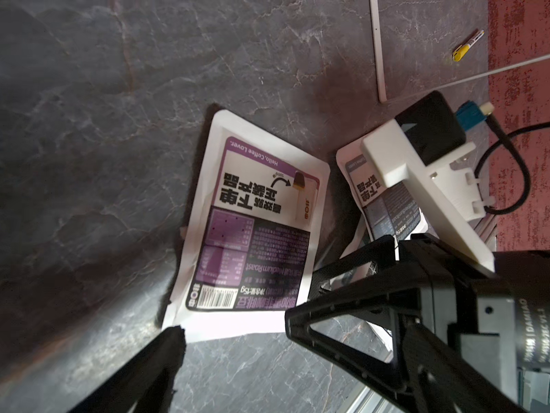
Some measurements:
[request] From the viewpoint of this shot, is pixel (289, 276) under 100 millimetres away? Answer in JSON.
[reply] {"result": false}
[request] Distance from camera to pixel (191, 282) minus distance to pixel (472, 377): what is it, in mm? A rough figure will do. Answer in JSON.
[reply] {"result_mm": 72}
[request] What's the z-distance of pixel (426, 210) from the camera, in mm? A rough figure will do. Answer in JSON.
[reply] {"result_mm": 126}
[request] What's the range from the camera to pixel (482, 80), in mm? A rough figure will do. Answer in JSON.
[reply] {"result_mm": 423}
